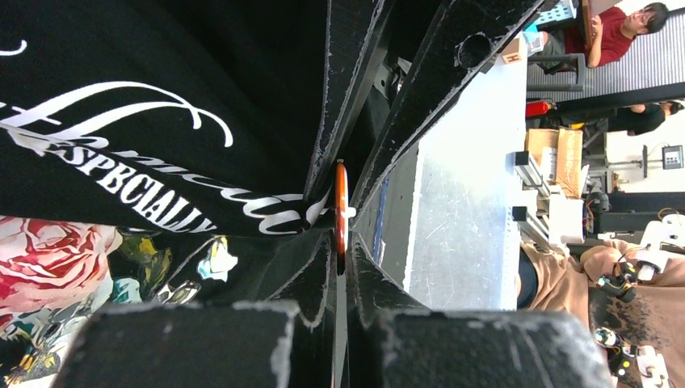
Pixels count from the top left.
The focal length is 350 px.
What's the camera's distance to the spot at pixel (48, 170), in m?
0.114m
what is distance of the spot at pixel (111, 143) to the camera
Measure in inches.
4.9in
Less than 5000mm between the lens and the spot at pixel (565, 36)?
Yes
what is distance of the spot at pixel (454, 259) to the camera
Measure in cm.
43.7cm
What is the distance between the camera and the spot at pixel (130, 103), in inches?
5.1in
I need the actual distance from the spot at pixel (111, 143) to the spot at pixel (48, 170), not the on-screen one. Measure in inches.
0.8in
